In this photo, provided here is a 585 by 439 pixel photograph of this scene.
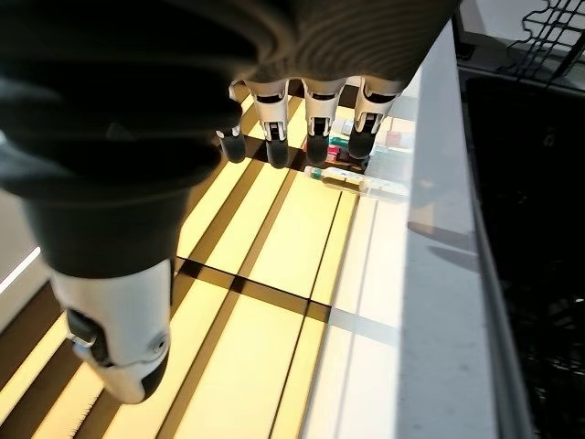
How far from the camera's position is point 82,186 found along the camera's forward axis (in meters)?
0.05

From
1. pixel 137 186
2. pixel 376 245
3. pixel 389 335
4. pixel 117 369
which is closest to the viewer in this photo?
pixel 137 186

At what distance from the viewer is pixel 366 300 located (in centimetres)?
16.7

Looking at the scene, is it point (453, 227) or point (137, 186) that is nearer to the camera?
point (137, 186)

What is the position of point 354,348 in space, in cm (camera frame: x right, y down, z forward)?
(4.3, 6.6, 16.6)

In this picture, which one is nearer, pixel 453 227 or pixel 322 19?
pixel 322 19

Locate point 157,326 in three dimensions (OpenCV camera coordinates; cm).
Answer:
(-3.3, 2.6, 7.9)

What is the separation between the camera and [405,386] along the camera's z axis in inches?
3.81

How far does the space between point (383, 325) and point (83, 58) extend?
0.13 m

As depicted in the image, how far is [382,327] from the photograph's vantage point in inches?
5.04

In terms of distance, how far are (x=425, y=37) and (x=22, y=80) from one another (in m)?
0.09

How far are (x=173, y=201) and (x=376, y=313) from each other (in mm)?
115

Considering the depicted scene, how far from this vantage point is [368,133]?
0.471 feet

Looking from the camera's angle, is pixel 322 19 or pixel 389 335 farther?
pixel 389 335

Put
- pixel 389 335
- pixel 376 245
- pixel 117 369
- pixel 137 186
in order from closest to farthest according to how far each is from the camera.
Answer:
pixel 137 186 < pixel 117 369 < pixel 389 335 < pixel 376 245

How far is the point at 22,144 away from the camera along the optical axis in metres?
0.05

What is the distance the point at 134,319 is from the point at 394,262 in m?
0.11

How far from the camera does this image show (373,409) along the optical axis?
11.0cm

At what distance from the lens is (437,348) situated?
0.10 m

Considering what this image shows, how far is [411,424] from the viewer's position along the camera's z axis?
9.1cm

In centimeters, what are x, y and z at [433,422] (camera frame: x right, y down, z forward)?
(4.9, 5.9, 9.1)

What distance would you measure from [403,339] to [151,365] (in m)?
0.09

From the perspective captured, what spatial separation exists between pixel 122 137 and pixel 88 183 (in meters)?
0.01
